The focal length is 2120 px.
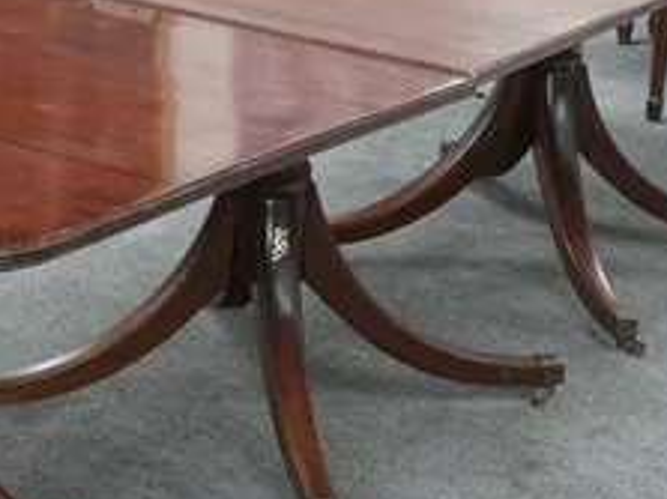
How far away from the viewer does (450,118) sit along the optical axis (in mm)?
4320

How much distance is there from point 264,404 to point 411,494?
0.32 meters

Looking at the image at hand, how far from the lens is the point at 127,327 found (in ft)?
9.49

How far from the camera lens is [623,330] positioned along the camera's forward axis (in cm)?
326

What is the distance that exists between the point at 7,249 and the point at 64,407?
4.39 feet

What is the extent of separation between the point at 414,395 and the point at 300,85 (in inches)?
40.3

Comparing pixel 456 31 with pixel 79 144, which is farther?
pixel 456 31

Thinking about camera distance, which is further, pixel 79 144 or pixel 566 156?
pixel 566 156

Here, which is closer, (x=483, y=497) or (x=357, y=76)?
(x=357, y=76)

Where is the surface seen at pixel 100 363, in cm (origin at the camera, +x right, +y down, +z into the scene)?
(-32, 15, 288)

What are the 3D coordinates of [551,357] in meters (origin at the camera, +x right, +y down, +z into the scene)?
(0.31, 0.15, 3.09)

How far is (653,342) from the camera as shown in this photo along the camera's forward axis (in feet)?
10.9

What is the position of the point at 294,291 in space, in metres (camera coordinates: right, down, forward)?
(-0.05, 0.05, 2.77)

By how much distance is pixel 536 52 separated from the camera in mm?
2294

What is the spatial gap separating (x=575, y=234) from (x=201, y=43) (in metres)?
1.27

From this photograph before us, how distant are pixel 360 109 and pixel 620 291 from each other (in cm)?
153

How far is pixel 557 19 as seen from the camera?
2404mm

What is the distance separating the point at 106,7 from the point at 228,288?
0.70 m

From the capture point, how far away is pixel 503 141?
140 inches

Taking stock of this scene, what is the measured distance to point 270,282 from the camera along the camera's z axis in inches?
108

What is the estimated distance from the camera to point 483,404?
305cm

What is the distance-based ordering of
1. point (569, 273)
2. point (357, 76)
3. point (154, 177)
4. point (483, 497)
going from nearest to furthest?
point (154, 177) → point (357, 76) → point (483, 497) → point (569, 273)

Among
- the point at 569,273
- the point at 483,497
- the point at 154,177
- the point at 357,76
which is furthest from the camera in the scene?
the point at 569,273
